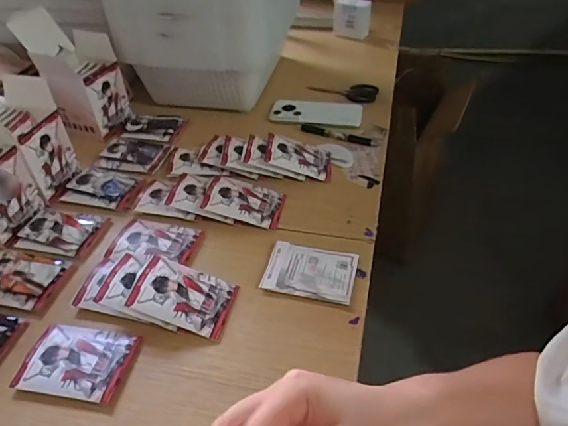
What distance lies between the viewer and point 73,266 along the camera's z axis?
22.01 inches

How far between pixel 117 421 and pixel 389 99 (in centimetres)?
70.0

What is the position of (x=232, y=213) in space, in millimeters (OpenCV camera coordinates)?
(-67, 1, 592)

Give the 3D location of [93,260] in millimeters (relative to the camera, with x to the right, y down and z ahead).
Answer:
(-236, 59, 568)

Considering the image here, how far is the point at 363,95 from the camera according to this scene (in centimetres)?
86.3

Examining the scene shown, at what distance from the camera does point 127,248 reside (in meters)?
0.564

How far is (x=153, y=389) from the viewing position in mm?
437

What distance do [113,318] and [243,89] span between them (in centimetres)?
45.1

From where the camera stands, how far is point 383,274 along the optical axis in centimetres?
158.5

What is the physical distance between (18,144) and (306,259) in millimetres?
389

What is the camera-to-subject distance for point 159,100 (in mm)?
849

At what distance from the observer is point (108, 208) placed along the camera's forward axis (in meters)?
0.632

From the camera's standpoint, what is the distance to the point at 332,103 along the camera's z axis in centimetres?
85.1

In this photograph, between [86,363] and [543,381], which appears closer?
[543,381]

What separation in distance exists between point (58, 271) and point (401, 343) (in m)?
1.210

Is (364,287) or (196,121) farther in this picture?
(196,121)

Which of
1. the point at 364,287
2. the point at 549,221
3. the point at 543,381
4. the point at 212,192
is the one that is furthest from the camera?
the point at 549,221

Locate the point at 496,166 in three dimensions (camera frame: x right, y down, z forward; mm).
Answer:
(767, -166, 1612)

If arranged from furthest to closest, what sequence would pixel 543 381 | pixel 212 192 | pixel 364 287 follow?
pixel 212 192, pixel 364 287, pixel 543 381

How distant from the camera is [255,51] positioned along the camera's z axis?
74.8 cm

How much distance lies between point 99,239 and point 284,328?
0.277 meters

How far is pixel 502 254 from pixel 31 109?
5.534ft

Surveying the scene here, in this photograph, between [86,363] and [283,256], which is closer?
[86,363]
